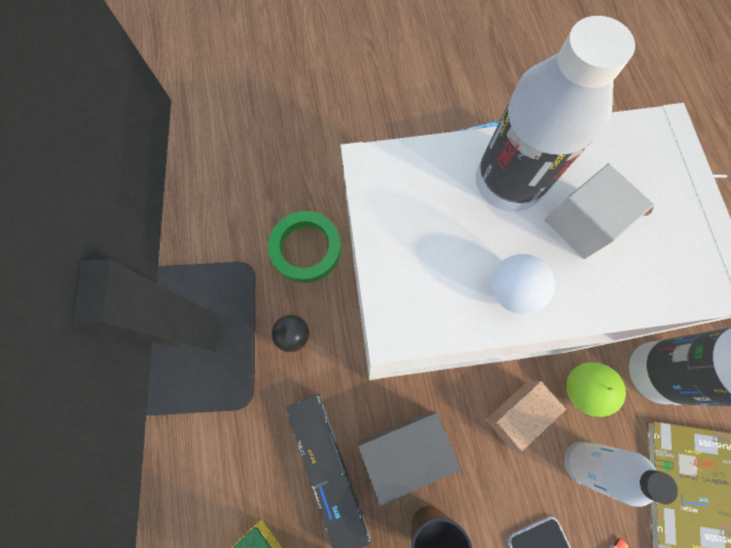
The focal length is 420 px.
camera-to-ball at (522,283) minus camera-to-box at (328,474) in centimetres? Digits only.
-28.1
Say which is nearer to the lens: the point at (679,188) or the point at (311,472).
point at (679,188)
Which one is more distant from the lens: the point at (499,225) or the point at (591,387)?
point at (591,387)
